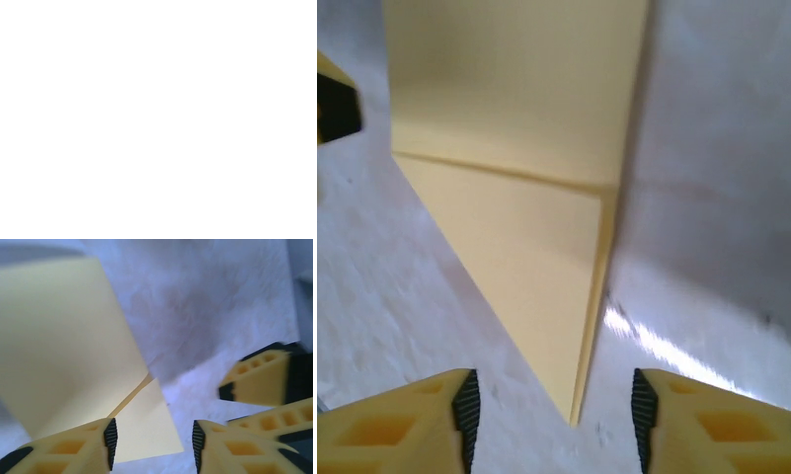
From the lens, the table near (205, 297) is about 0.241m away.
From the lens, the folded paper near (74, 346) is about 0.138m away.
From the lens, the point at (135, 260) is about 0.175m away.
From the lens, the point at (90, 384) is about 0.145m away.
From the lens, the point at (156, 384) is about 0.186m away.
